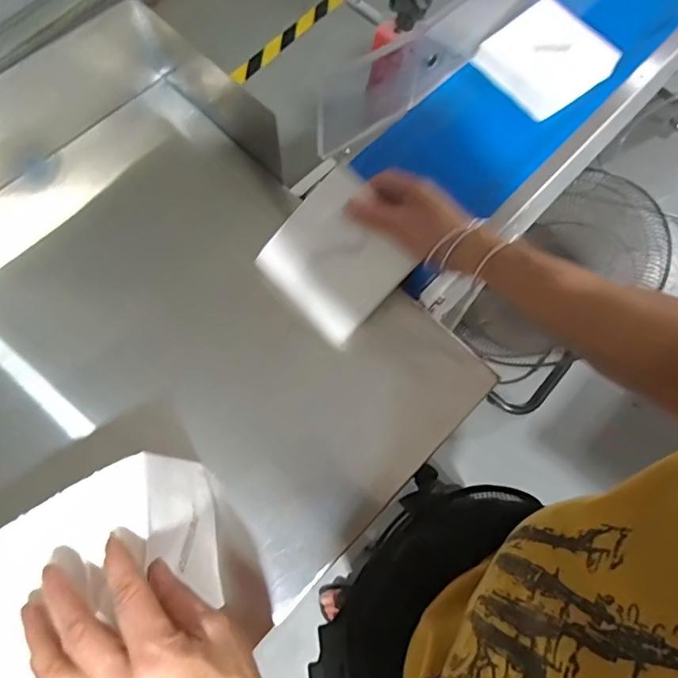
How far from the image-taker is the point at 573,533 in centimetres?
23.7

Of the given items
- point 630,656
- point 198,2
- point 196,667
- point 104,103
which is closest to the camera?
point 630,656

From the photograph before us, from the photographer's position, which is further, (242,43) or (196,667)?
(242,43)

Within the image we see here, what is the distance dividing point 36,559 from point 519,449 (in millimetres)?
1170

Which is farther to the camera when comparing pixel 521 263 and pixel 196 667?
pixel 521 263

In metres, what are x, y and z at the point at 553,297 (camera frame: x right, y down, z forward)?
(0.175, -0.034, 0.416)

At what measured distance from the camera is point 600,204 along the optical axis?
1.022 m

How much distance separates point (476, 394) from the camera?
49.6 centimetres

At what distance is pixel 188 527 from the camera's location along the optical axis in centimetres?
37.8

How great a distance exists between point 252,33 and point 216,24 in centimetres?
14.8

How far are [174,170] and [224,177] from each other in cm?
6.2

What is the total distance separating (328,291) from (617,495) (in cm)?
32.1

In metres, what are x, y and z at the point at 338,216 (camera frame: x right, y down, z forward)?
(0.000, -0.115, 0.479)

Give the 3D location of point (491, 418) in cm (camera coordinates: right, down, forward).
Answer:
(39.4, 20.6, 131.8)

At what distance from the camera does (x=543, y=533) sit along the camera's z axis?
0.251 metres

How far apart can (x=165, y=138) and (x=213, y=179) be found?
2.87 inches

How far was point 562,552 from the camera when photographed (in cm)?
23.6

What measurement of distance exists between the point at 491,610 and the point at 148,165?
607mm

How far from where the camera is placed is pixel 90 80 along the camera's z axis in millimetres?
589

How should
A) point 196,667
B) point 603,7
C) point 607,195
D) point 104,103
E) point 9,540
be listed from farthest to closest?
point 607,195 → point 603,7 → point 104,103 → point 9,540 → point 196,667

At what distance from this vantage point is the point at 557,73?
2.074 feet

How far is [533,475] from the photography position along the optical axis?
1.263m

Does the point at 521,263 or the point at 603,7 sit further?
the point at 603,7
